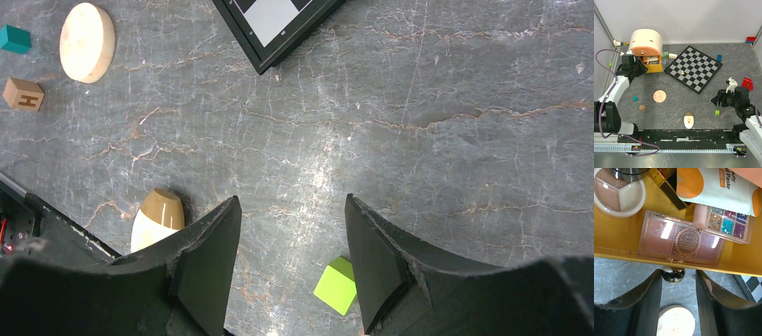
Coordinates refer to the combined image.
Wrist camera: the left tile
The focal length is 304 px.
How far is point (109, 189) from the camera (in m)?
0.345
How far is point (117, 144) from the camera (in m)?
0.339
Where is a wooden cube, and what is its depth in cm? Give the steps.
Pixel: (23, 94)
Opposite edges: (20, 108), (27, 80)
Size in pixels = sqrt((27 - 20)**2 + (108 - 80)**2) = 29 px
Real size ~ 3.8 cm
Distance = focal length * real size / size in pixels = 304 * 3.8 / 29 = 39.8 cm
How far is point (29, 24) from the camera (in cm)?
43.1
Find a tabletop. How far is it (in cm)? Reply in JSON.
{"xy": [435, 139], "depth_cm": 19.5}
